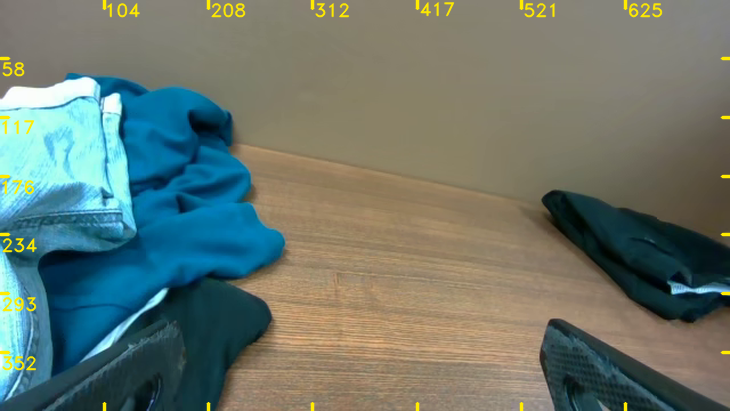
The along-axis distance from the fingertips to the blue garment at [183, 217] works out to 9 inches.
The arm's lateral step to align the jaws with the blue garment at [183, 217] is 7 inches left.
